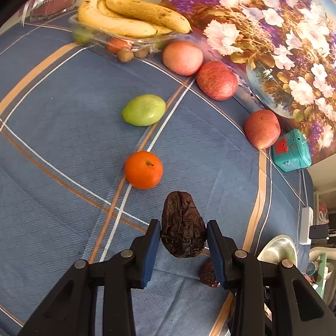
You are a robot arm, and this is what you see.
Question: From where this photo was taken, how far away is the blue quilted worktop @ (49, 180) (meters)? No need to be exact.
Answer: 0.13 meters

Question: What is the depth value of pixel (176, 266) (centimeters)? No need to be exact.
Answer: 16 centimeters

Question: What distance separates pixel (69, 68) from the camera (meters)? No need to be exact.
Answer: 0.17 meters

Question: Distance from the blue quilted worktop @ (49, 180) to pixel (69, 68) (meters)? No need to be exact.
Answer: 0.17 meters

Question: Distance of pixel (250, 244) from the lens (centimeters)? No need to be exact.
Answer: 22 centimeters

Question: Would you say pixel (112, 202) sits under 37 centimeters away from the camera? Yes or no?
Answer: yes

